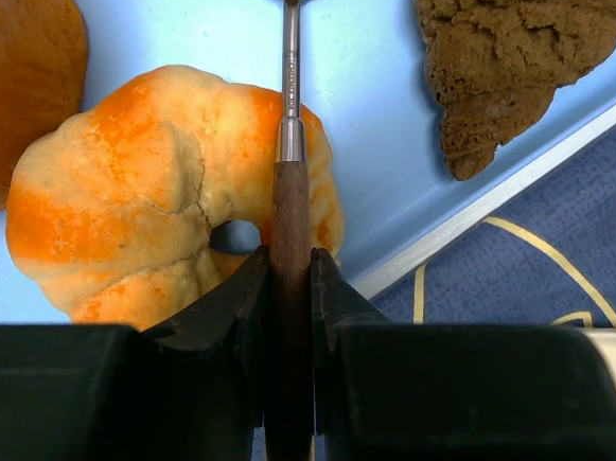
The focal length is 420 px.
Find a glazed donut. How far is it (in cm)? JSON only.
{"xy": [121, 195], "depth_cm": 11.5}
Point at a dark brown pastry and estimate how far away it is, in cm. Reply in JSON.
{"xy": [517, 25], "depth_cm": 12.4}
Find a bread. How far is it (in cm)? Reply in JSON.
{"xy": [32, 39], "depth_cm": 12.3}
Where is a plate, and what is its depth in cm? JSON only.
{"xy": [157, 10], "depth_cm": 15.2}
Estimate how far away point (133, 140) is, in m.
0.118
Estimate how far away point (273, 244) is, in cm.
12.5
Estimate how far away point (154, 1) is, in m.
0.152
